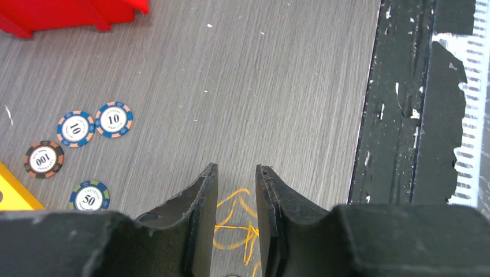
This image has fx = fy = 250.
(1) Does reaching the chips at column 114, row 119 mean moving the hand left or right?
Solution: Left.
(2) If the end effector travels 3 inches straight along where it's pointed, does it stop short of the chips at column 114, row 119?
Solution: Yep.
